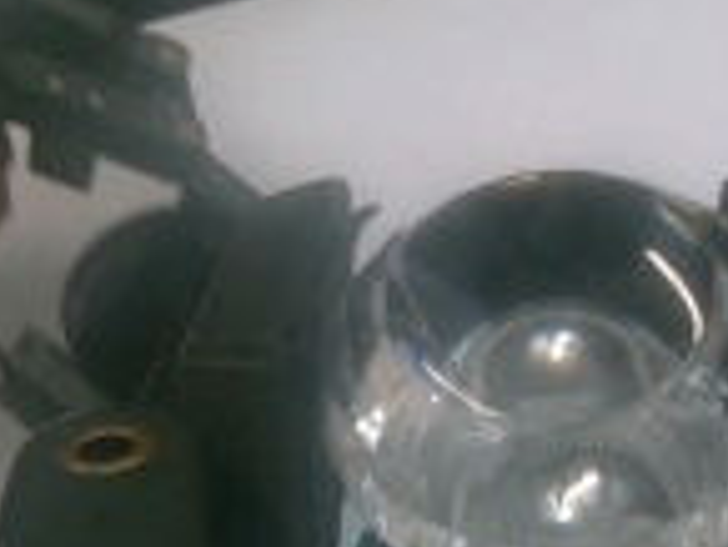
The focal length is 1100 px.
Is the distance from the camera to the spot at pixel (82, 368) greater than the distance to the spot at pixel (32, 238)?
no

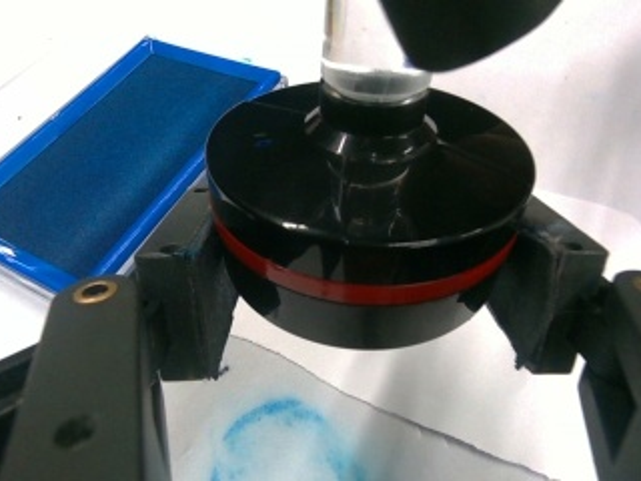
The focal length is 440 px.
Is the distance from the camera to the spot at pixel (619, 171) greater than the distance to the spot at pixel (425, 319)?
yes

